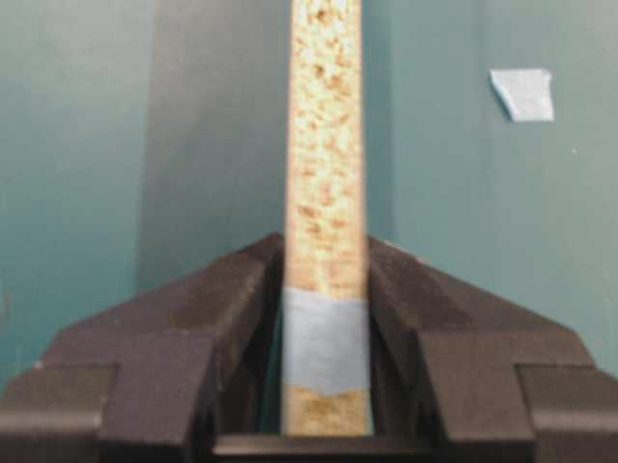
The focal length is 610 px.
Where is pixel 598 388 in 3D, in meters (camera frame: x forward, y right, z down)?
(0.069, 0.034, 0.018)

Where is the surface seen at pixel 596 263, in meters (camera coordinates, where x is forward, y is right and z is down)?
(0.183, 0.089, 0.011)

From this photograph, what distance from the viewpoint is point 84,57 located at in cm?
19.1

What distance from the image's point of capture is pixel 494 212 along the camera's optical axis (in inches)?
7.33

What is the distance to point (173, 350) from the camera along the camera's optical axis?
2.96 inches

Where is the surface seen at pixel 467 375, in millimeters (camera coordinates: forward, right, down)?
(71, 20, 17)

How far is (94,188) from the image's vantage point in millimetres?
181

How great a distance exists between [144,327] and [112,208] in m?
0.11

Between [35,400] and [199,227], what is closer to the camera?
[35,400]

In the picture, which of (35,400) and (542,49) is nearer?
(35,400)

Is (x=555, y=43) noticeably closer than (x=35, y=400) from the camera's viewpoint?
No

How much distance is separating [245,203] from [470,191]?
69 millimetres

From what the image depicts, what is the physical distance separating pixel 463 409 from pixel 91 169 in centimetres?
14.6

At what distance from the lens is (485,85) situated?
196 mm

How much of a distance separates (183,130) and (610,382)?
0.14m

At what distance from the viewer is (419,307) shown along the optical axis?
0.295 feet

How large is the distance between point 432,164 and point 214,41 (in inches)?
3.09

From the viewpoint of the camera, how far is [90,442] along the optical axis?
6.3 centimetres

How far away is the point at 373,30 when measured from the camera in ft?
0.65

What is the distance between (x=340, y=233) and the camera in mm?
121

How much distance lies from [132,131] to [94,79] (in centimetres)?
2.1
